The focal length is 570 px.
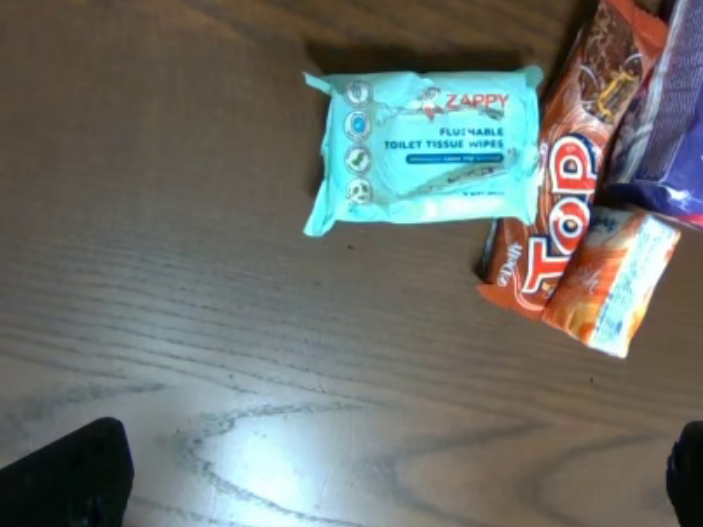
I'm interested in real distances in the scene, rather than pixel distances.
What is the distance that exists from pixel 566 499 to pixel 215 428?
224 mm

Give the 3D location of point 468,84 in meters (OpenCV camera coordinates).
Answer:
(0.057, -0.086, 0.268)

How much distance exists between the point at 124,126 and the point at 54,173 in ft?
0.131

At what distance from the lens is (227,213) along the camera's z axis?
0.295 metres

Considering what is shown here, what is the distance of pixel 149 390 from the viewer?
30.8cm

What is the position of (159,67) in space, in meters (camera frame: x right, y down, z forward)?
(-0.092, -0.095, 0.278)

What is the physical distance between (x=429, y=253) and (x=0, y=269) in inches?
8.45

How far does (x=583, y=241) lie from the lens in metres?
0.298

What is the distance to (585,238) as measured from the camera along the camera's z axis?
0.297 metres

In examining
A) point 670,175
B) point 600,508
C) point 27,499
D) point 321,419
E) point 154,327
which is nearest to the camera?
point 27,499

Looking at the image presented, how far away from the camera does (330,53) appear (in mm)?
286

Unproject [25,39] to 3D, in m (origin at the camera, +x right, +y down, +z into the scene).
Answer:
(-0.149, -0.103, 0.269)

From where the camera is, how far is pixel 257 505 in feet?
1.077

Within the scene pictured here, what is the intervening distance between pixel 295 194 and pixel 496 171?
0.103 meters

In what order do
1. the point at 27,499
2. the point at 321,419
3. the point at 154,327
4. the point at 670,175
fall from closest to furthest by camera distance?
1. the point at 27,499
2. the point at 670,175
3. the point at 154,327
4. the point at 321,419

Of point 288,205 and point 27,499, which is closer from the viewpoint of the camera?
point 27,499

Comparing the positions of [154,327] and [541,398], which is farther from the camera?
[541,398]

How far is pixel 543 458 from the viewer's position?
13.69 inches

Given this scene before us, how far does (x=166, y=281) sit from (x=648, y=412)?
303 mm

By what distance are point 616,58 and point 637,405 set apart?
0.705 ft

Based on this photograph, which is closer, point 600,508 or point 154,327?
point 154,327

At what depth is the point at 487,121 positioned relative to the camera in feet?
0.895

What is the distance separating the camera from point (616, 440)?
35.3 centimetres
